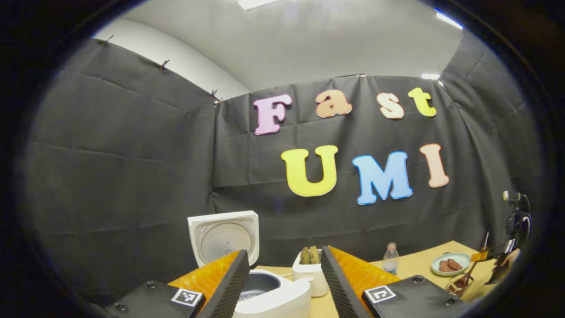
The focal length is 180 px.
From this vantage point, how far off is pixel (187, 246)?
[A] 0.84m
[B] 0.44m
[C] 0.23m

[A]

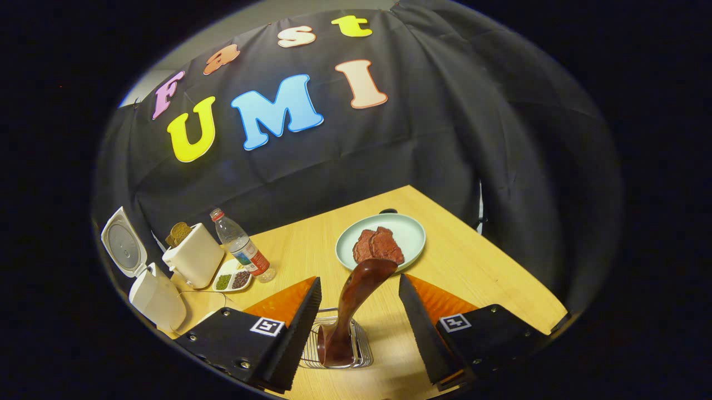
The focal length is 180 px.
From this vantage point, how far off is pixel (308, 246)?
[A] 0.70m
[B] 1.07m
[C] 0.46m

[C]

